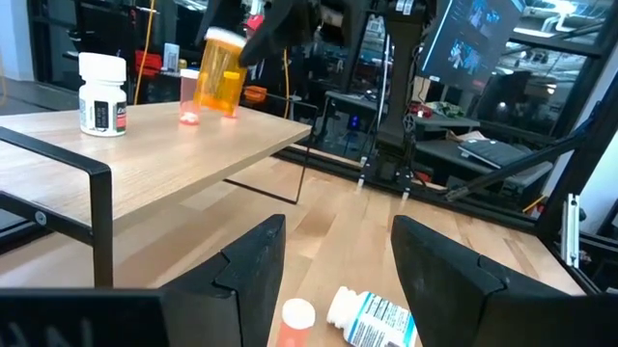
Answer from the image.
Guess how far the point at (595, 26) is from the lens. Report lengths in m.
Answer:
Roughly 2.659m.
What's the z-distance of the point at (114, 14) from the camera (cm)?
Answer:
Roughly 180.6cm.
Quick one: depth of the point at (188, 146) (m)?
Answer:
0.306m or so.
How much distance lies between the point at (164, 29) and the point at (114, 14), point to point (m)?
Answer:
Roughly 1.408m in a straight line.
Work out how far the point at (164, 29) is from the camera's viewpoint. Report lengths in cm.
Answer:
Looks like 307.8cm.
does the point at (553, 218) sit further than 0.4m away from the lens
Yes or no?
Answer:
yes
